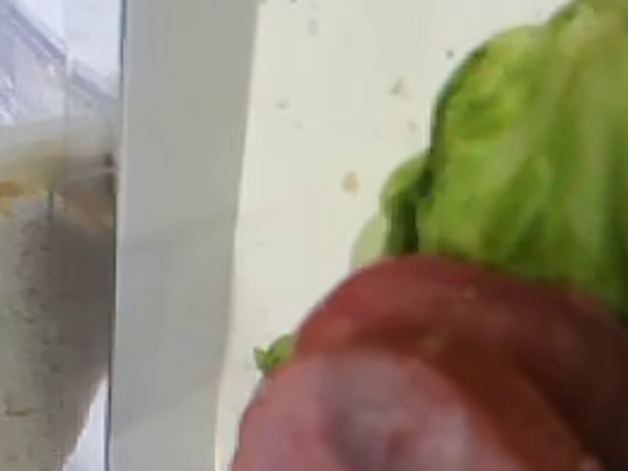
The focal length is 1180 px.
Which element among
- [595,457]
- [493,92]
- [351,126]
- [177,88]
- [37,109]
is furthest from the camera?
[37,109]

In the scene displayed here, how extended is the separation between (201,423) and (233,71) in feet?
0.297

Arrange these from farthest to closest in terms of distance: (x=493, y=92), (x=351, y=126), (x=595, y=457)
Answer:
(x=351, y=126), (x=493, y=92), (x=595, y=457)

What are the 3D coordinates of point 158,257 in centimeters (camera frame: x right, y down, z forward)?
(-3.3, 0.5, 25.0)

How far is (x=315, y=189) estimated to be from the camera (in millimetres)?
222

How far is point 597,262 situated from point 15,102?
0.850ft

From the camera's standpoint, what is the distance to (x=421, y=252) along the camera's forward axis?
0.478ft

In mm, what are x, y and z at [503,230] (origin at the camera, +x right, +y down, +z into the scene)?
(22, -1, 137)

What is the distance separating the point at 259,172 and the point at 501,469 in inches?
5.32

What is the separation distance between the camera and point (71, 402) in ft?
0.961

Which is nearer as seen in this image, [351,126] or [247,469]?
[247,469]

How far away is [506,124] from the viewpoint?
0.138 m

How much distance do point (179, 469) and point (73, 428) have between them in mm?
33

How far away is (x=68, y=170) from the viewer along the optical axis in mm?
274

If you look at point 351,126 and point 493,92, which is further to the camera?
point 351,126

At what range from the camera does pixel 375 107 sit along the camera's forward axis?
20.0 centimetres

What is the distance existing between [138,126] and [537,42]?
0.366ft

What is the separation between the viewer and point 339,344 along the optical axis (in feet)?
0.438

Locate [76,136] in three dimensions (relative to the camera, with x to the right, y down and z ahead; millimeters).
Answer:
(-57, -24, 283)

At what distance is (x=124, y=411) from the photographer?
27.0cm

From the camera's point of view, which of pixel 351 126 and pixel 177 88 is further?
pixel 177 88

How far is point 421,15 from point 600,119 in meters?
0.059

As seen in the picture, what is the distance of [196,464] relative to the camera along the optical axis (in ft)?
0.931
